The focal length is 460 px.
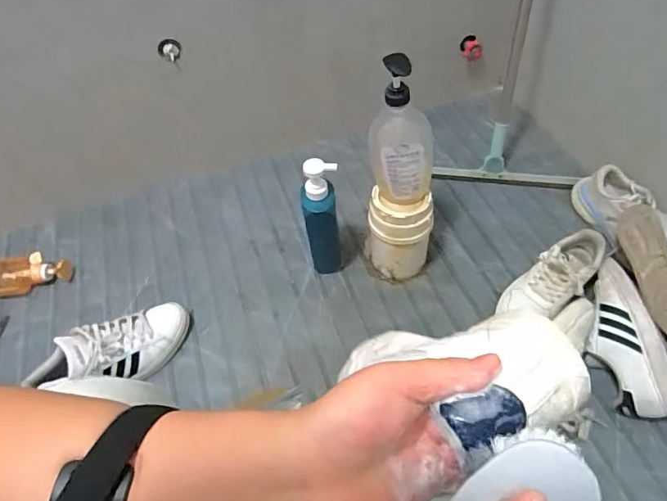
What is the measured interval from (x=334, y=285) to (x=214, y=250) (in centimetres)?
26.2

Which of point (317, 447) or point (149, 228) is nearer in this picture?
point (317, 447)

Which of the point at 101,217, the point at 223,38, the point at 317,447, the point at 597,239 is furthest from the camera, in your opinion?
the point at 101,217

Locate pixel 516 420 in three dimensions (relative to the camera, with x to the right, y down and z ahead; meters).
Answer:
(0.093, 0.084, 0.242)

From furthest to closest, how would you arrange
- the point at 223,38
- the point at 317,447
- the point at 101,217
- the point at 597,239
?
the point at 101,217, the point at 223,38, the point at 597,239, the point at 317,447

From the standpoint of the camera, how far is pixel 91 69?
2.947ft

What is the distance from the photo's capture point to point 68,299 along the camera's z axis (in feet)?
3.02

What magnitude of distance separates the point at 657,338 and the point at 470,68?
69.3cm

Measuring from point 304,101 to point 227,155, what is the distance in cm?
24.2

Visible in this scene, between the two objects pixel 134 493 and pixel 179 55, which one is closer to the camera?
pixel 134 493

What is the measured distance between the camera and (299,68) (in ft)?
3.27

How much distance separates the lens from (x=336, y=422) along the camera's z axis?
23.6 cm

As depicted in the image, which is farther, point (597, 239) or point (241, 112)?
point (241, 112)

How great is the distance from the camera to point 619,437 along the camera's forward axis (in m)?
0.72

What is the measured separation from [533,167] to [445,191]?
20.8cm

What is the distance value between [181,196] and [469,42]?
751 millimetres

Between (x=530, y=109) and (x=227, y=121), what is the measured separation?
28.21 inches

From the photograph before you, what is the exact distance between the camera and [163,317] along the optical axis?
2.740 feet

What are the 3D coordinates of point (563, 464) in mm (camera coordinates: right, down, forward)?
(104, 95, 217)

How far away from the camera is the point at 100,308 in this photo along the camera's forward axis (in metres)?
0.91

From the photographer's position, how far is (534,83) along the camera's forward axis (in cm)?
97.4

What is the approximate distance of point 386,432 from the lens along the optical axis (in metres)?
0.24

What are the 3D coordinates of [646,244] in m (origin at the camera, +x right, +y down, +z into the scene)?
(0.516, -0.014, 0.745)
